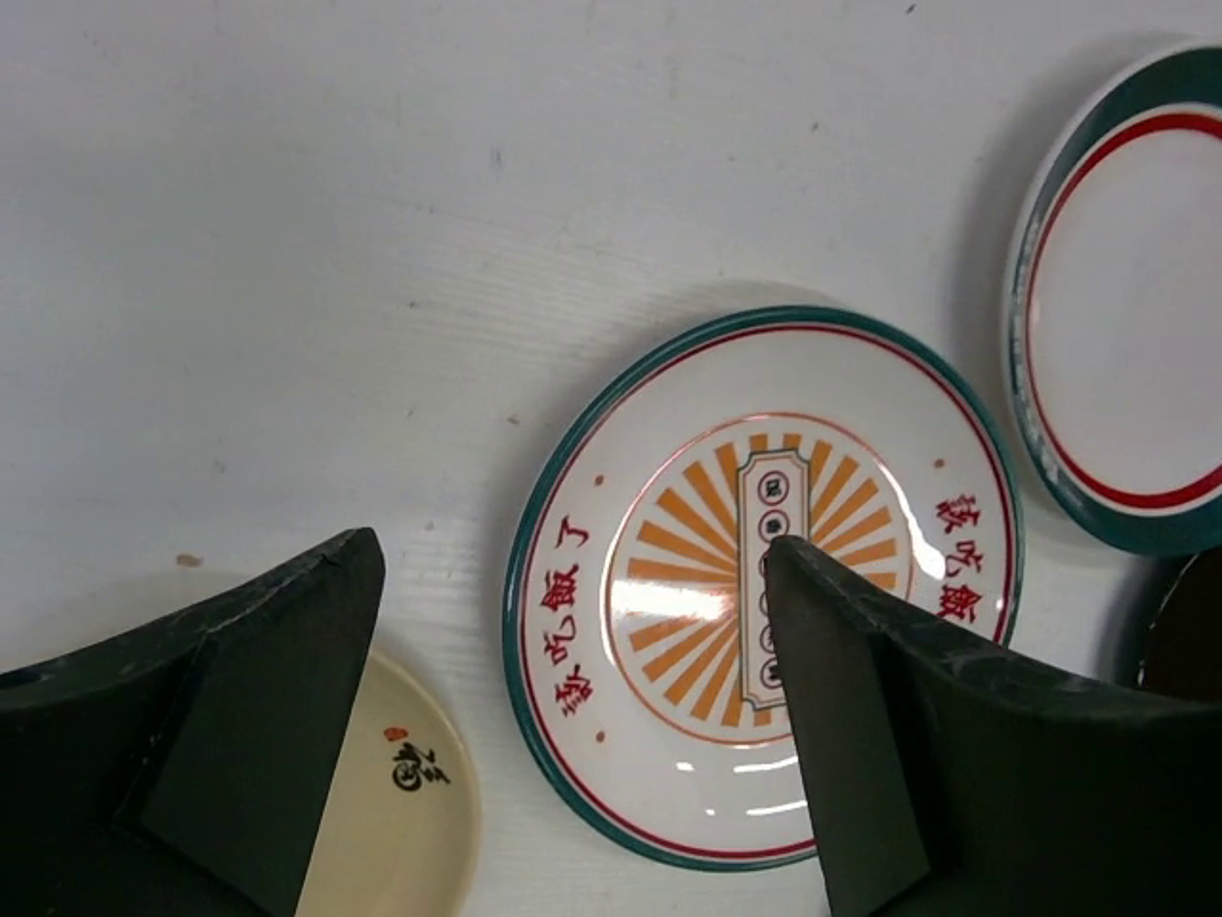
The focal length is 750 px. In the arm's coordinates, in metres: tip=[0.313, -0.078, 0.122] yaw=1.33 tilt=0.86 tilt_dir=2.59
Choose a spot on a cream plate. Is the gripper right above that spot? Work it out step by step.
Cream plate: at (791, 419)
Spot straight below the gripper: (482, 495)
Gap right in the image ≈ 0.107 m
Gap up in the image ≈ 0.024 m
Image right, in the arm's axes = (cos(yaw), sin(yaw)) = (cos(1.33), sin(1.33)) = (0.238, 0.971)
Image up, in the arm's axes = (-sin(yaw), cos(yaw)) = (-0.971, 0.238)
Move = gap right × image right + gap up × image up = 0.107 × (0.238, 0.971) + 0.024 × (-0.971, 0.238) = (0.002, 0.110) m
Target = tip + move = (0.313, -0.078) + (0.002, 0.110) = (0.315, 0.032) m
Length of the move = √(0.002² + 0.110²) = 0.110 m
Lined up (within 0.02 m)? 0.110 ≥ 0.02, so no
